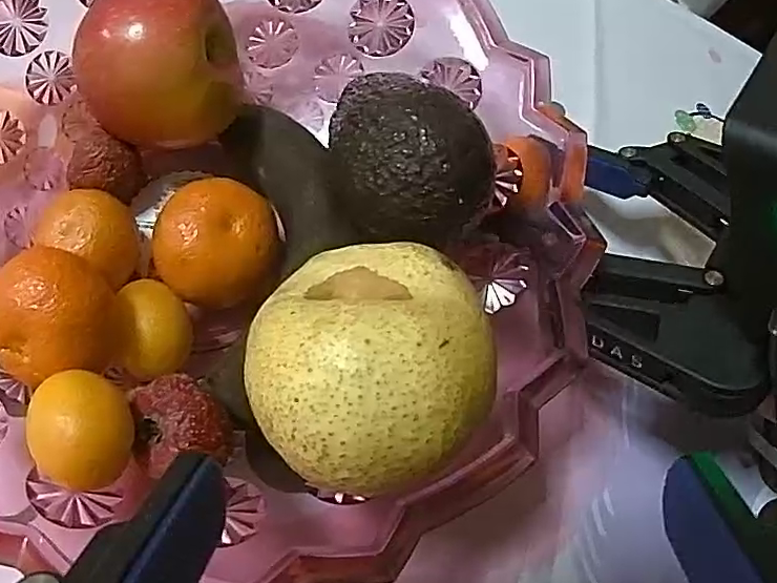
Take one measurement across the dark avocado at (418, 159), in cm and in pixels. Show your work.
Actual size ≈ 5.6 cm
Edges: (330, 152), (496, 167)
Apparent size = √((496 - 330)² + (167 - 152)²) = 167 px
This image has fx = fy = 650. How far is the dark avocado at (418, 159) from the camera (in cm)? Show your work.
Depth = focal length · actual size / apparent size = 650 · 5.6 / 167 = 21.8 cm
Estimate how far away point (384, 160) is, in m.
0.205
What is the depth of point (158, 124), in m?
0.205
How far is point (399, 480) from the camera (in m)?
0.157
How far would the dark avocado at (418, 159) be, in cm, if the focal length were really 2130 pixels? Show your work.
Depth = focal length · actual size / apparent size = 2130 · 5.6 / 167 = 71.4 cm
